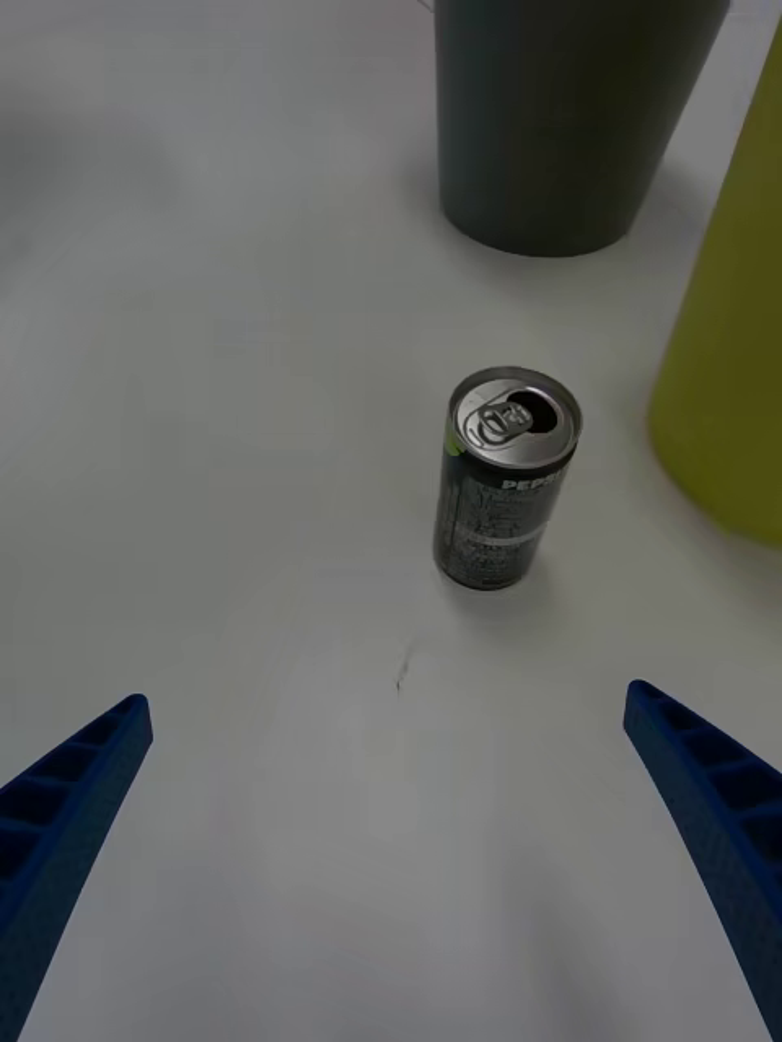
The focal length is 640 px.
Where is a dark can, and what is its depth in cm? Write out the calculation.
Pixel: (509, 450)
Opposite edges: (444, 460), (555, 497)
Apparent size = sqrt((555 - 444)^2 + (497 - 460)^2) = 117 px
True size ≈ 4.7 cm
Depth = focal length * true size / apparent size = 640 * 4.7 / 117 = 25.7 cm
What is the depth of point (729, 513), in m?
0.33
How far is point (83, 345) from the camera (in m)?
0.41
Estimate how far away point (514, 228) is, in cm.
45.4
